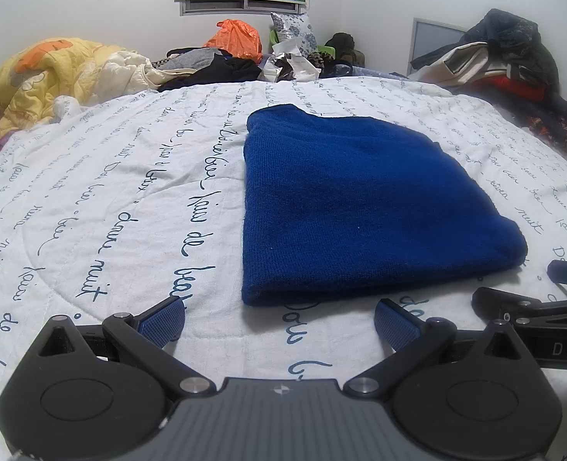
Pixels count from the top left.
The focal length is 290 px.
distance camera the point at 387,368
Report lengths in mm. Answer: Maybe 65 mm.
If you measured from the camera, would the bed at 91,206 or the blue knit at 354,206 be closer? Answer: The blue knit is closer.
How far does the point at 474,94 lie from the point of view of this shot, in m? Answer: The point at 474,94 sits about 1.267 m away.
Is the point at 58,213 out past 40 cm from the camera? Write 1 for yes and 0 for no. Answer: 0
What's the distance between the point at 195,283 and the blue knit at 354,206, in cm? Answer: Straight line: 11.0 cm.
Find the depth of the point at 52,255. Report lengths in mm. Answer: Its depth is about 166 mm.
